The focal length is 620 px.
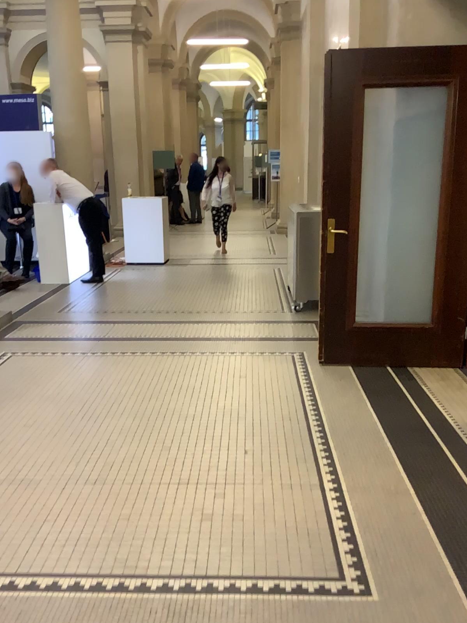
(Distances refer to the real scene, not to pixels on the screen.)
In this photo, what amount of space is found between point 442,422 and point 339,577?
61.2 inches

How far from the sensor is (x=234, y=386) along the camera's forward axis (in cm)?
416

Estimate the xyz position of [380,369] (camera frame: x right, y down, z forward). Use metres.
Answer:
(1.05, 0.41, 4.44)

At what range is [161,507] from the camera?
269 centimetres

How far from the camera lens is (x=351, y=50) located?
4307 millimetres

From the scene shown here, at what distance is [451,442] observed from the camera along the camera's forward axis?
3.26 m

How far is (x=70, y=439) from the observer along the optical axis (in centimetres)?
336

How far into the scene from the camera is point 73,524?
8.44 ft

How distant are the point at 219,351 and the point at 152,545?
8.48 feet

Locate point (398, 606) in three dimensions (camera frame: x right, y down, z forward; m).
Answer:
(0.56, 1.00, 2.08)

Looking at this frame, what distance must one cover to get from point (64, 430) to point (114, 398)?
525 millimetres

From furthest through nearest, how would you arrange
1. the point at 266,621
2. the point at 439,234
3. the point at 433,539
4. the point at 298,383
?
the point at 439,234 > the point at 298,383 > the point at 433,539 > the point at 266,621

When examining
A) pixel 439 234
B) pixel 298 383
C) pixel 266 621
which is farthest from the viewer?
pixel 439 234

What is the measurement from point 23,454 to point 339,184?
2.65 meters

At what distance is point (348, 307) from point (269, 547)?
7.89 ft

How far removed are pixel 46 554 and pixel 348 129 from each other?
10.4 feet

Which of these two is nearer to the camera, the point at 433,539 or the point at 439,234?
the point at 433,539

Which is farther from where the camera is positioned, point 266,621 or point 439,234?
point 439,234

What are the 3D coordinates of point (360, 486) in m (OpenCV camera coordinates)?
(0.58, 0.80, 2.85)

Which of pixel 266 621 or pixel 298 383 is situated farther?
pixel 298 383

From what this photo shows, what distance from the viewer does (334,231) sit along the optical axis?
438 cm

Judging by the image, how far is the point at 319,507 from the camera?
268cm

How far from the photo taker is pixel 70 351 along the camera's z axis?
489 cm
